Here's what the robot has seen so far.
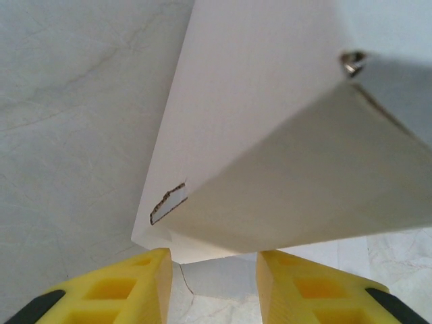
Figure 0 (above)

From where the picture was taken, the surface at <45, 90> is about 15.7 cm away.
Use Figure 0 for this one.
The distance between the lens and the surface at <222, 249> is 10.1 cm.
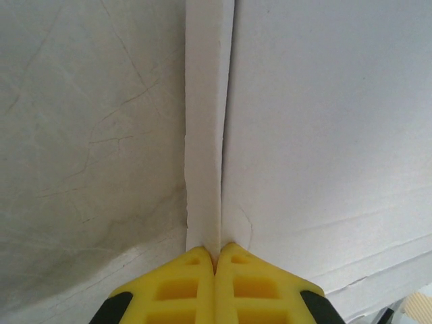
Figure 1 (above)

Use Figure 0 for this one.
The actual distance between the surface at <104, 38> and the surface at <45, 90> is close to 5.7 cm.
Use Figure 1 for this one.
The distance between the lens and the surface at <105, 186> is 8.3 cm.
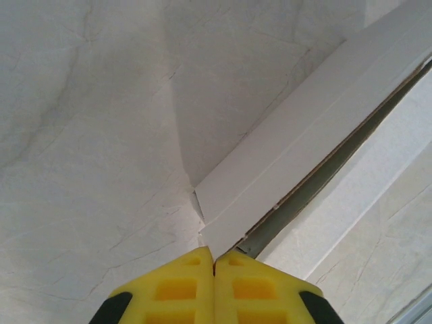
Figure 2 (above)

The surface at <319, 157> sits 9.2 cm from the camera.
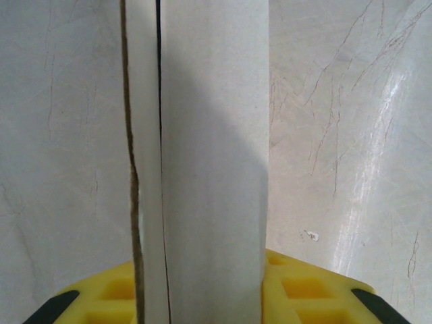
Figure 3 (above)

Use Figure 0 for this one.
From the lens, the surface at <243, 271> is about 17.5 cm away.
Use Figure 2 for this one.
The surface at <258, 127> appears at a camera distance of 23.0 cm.
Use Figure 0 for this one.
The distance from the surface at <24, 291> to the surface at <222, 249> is 10.0 cm.
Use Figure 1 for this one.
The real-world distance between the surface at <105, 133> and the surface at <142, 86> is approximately 1.9 cm.
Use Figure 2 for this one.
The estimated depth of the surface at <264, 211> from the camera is 8.7 cm.
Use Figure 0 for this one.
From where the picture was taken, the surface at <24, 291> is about 12.4 cm away.
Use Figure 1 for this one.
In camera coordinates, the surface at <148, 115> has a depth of 8.6 cm.
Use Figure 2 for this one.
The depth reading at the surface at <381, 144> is 9.8 cm.
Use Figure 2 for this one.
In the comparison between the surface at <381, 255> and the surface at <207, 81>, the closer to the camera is the surface at <207, 81>.
